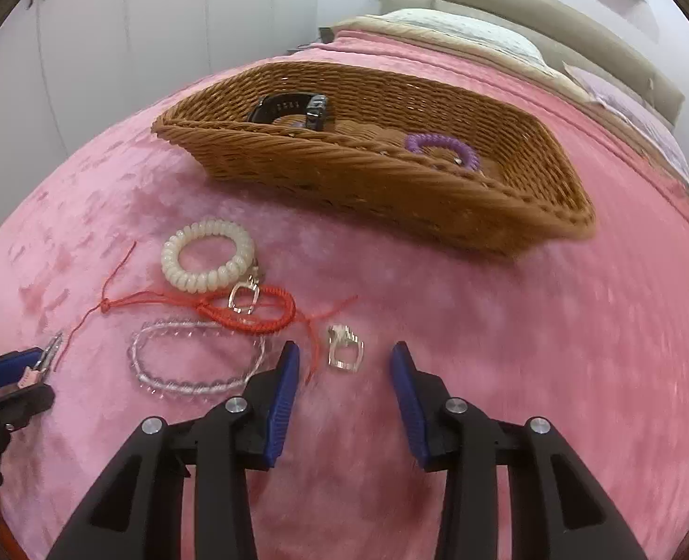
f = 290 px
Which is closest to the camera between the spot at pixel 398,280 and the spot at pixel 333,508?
the spot at pixel 333,508

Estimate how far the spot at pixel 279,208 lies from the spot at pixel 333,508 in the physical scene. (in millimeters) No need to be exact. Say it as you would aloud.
one hundred sixty-five millimetres

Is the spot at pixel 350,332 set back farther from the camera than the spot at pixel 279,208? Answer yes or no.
no

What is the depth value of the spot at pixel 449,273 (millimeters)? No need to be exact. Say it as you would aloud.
one hundred fifty-four millimetres

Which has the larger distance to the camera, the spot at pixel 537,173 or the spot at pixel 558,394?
the spot at pixel 537,173

